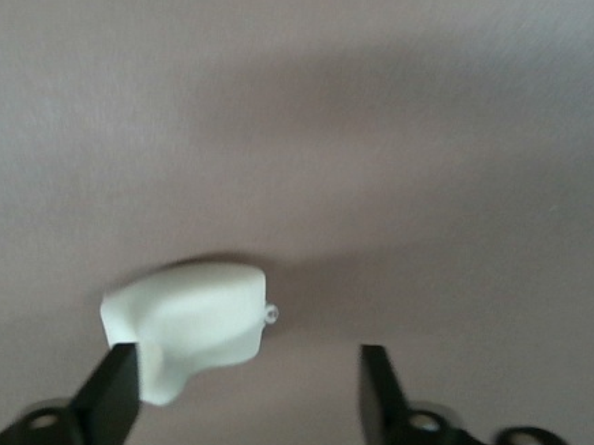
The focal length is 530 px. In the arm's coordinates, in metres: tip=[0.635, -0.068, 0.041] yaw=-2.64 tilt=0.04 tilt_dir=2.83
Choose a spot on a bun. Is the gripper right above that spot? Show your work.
Bun: pixel (187, 325)
Where the gripper would land: (250, 349)
Gap right in the picture ≈ -0.021 m
Gap up in the picture ≈ 0.013 m
Picture right, in the arm's axes = (cos(yaw), sin(yaw)) = (cos(-2.64), sin(-2.64)) = (-0.877, -0.481)
Picture up, in the arm's axes = (-sin(yaw), cos(yaw)) = (0.481, -0.877)
Move = gap right · picture right + gap up · picture up = -0.021 · (-0.877, -0.481) + 0.013 · (0.481, -0.877) = (0.025, -0.001) m
Target = tip + move = (0.635, -0.068) + (0.025, -0.001) = (0.660, -0.069) m
Distance to move = √(0.025² + (-0.001)²) = 0.025 m
Lined up (within 0.02 m)? 0.025 ≥ 0.02, so no
